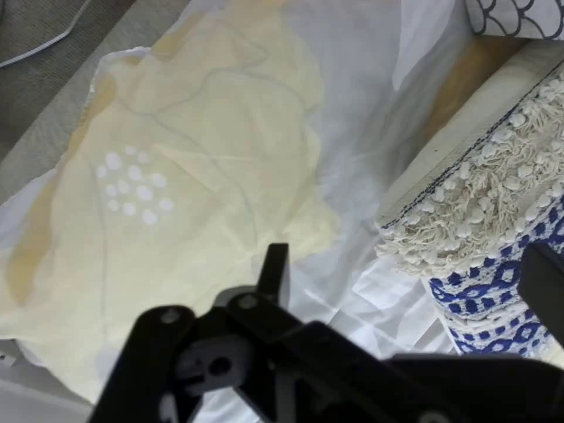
1. Estimate the real-world distance between the spot at pixel (x=414, y=324) and the spot at pixel (x=423, y=104). (Unit: mm) Number only.
302
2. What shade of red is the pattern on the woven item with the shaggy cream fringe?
The pattern on that woven item is blue and white, not red.
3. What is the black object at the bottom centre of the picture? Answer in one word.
Gripper
4. Check which of the spot at pixel (x=423, y=104) and the spot at (x=489, y=188) is farther from the camera.
spot at pixel (x=423, y=104)
5. The spot at (x=489, y=188) is how far from the spot at pixel (x=137, y=245)? (Unit: mm) Number only.
356
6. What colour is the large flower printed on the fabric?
Pale yellow
